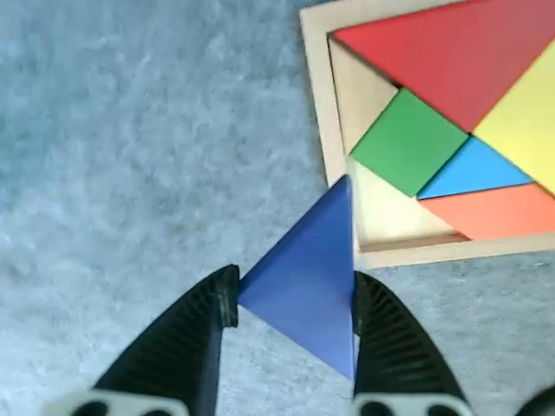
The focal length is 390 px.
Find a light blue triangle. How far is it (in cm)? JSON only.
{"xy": [478, 169], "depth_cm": 16.8}
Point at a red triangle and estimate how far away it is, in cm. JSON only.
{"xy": [451, 51], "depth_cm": 15.1}
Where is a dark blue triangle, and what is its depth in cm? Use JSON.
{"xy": [308, 286], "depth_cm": 11.4}
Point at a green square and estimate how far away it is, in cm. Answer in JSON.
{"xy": [408, 144], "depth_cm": 16.6}
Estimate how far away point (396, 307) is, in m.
0.104
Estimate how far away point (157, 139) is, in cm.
18.6
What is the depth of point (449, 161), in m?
0.169
